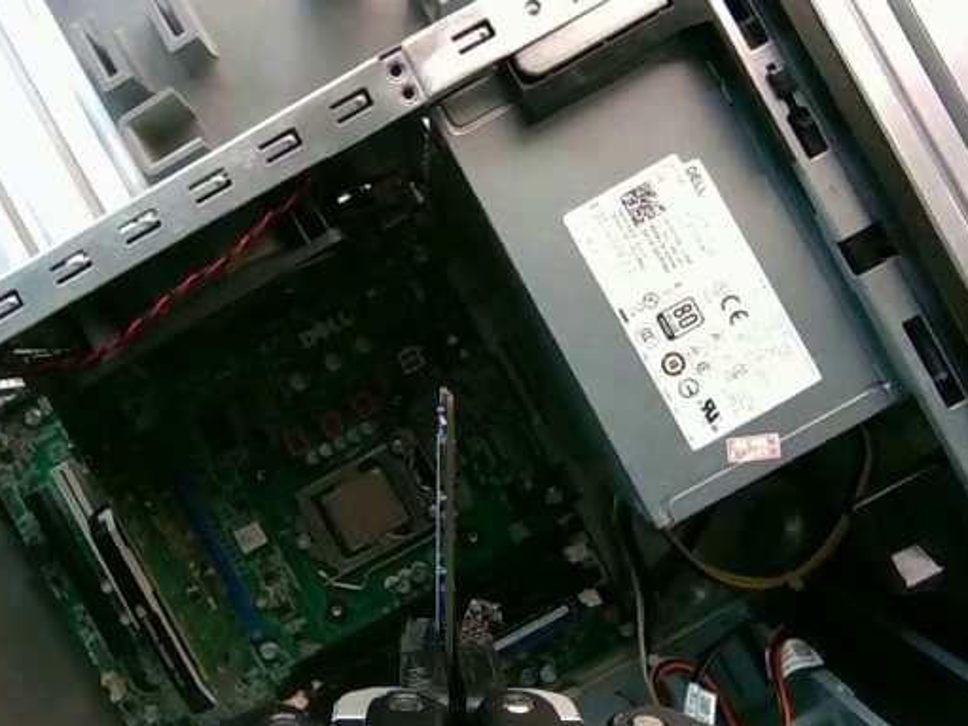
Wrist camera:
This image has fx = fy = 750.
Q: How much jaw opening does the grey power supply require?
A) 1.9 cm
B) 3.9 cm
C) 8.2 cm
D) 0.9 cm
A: C
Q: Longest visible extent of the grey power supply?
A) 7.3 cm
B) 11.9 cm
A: B
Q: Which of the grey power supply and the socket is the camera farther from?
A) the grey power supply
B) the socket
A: B
